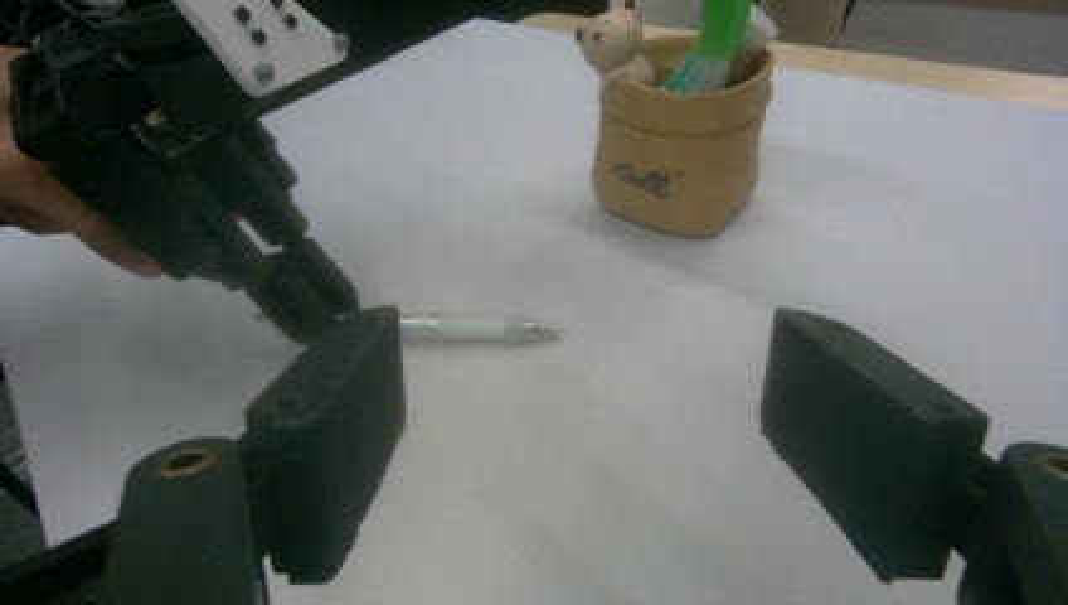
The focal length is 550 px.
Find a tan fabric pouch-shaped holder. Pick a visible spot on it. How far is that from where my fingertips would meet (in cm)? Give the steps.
Where the fingertips would meet: at (576, 334), depth ≈ 11.2 cm
Tan fabric pouch-shaped holder: at (676, 162), depth ≈ 24.9 cm
Forward = object depth - fingertip depth = 24.9 - 11.2 = 13.7 cm
Right of the fingertips ≈ 5.6 cm
Down from the fingertips ≈ -7.0 cm
Total distance = sqrt(forward^2 + right^2 + down^2) = sqrt(13.7^2 + 5.6^2 + (-7.0)^2) = 16.4 cm
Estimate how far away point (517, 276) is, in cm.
27.7
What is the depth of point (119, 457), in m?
0.230
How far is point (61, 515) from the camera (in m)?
0.213
